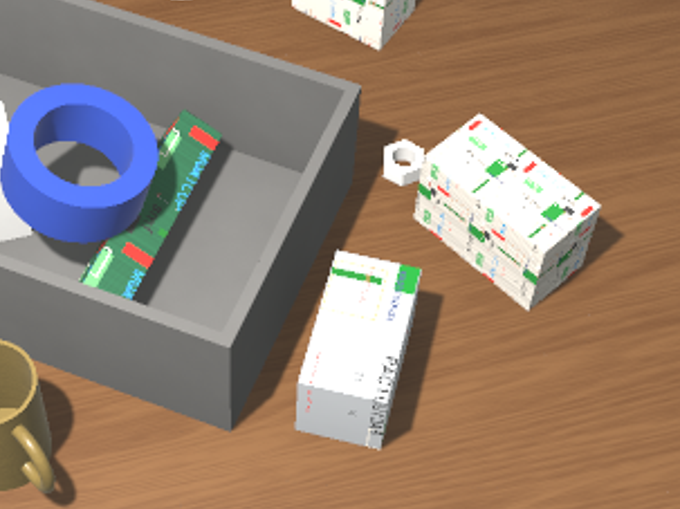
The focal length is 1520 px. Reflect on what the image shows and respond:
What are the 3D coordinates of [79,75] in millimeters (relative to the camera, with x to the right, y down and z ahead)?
(-220, -152, 1289)

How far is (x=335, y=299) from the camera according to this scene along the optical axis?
1126 mm

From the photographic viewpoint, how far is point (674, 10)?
1417mm

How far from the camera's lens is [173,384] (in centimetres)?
111.1

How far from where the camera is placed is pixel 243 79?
1.216m

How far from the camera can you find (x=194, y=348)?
105.8cm

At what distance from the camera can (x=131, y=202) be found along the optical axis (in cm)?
113.4

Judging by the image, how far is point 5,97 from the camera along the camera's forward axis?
131.4cm

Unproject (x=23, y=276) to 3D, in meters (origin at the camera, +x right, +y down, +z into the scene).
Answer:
(-0.224, 0.016, 1.069)

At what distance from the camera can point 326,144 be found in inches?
45.24

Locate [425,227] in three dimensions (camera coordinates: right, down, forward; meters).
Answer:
(0.070, -0.022, 1.259)

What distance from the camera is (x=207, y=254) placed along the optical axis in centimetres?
122.8
